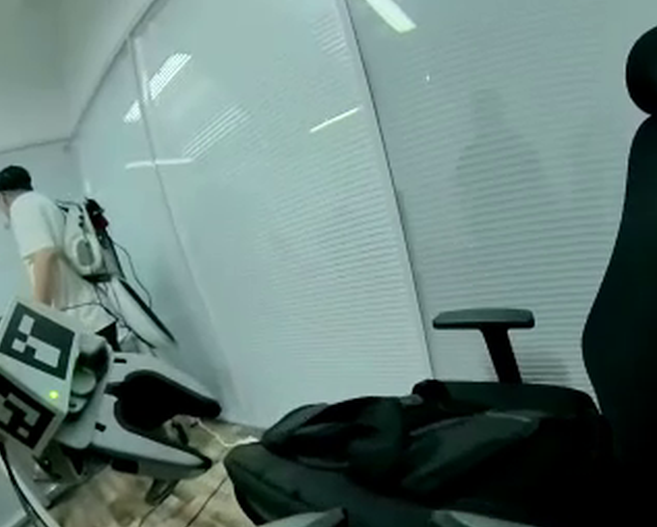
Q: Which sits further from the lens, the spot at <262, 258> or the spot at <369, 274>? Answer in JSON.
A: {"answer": "spot at <262, 258>"}
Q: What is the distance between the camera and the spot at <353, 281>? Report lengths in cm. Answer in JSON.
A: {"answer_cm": 112.0}
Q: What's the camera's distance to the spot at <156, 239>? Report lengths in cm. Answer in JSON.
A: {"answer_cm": 178.8}
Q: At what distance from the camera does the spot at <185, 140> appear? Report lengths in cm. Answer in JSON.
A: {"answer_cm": 146.7}
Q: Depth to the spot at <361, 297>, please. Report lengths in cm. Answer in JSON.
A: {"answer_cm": 111.4}
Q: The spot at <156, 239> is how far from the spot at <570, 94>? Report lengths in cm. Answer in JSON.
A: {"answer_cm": 195.6}
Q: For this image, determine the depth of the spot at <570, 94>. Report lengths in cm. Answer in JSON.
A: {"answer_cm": 65.8}
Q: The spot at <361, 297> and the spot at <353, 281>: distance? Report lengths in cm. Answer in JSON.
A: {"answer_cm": 6.6}
